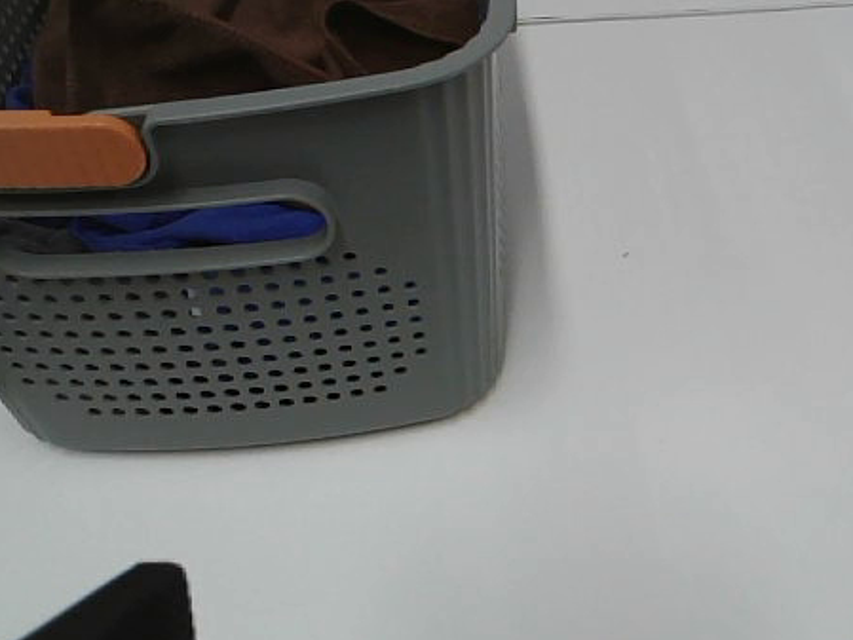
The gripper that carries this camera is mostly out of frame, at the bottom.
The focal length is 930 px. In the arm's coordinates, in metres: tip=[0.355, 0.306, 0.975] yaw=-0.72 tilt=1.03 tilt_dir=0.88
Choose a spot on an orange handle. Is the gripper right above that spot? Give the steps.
Orange handle: pixel (33, 150)
Spot straight below the gripper: below the image
Offset right in the image ~ -0.154 m
Offset up in the image ~ 0.183 m
Image right, in the arm's axes = (cos(yaw), sin(yaw)) = (cos(-0.72), sin(-0.72)) = (0.752, -0.659)
Image up, in the arm's axes = (-sin(yaw), cos(yaw)) = (0.659, 0.752)
Move = offset right * image right + offset up * image up = -0.154 * (0.752, -0.659) + 0.183 * (0.659, 0.752) = (0.005, 0.239) m
New position = tip + move = (0.355, 0.306) + (0.005, 0.239) = (0.360, 0.545) m
Distance to move = sqrt(0.005**2 + 0.239**2) = 0.239 m
Lined up (within 0.02 m)? 0.239 >= 0.02, so no
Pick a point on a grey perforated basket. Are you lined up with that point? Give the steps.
Grey perforated basket: pixel (310, 325)
Spot straight below the gripper: below the image
Offset right in the image ~ -0.092 m
Offset up in the image ~ 0.199 m
Image right, in the arm's axes = (cos(yaw), sin(yaw)) = (cos(-0.72), sin(-0.72)) = (0.752, -0.659)
Image up, in the arm's axes = (-sin(yaw), cos(yaw)) = (0.659, 0.752)
Move = offset right * image right + offset up * image up = -0.092 * (0.752, -0.659) + 0.199 * (0.659, 0.752) = (0.062, 0.210) m
New position = tip + move = (0.355, 0.306) + (0.062, 0.210) = (0.417, 0.516) m
Distance to move = sqrt(0.062**2 + 0.210**2) = 0.219 m
Lined up (within 0.02 m)? 0.219 >= 0.02, so no
